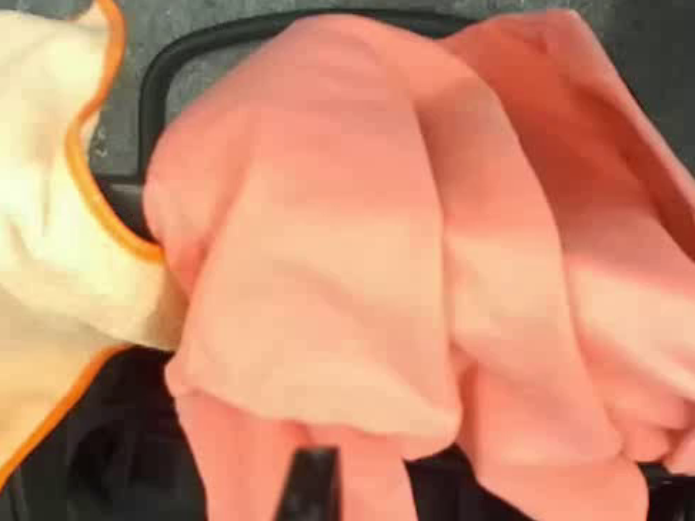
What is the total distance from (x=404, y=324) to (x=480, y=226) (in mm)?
36

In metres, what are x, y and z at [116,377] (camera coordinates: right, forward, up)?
(-0.108, 0.498, -0.056)

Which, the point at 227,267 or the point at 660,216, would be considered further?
the point at 660,216

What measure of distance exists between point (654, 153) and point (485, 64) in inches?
5.80

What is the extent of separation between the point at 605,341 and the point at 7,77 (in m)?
0.21

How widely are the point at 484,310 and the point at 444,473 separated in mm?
196

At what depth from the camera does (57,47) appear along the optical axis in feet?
1.17

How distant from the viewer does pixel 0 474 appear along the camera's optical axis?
423mm

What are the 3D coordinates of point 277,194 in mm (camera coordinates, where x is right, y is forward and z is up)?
(-19, 302, 18)

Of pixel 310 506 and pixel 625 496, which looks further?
pixel 625 496

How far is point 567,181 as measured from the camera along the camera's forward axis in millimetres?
395

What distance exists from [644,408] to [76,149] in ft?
0.68

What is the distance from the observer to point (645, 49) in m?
1.20

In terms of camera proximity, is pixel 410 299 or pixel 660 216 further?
pixel 660 216

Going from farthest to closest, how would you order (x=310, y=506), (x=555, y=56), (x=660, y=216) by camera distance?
(x=555, y=56), (x=660, y=216), (x=310, y=506)

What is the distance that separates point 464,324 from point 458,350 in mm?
22

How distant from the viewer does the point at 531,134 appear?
1.499ft

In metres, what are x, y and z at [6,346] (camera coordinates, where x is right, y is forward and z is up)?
(-0.131, 0.412, -0.034)

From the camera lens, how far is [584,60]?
0.44 m

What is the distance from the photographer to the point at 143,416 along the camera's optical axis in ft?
1.59

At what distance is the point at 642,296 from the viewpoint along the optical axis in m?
0.31

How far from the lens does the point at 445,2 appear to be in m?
1.22

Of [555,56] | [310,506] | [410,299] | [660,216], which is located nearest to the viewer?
[310,506]
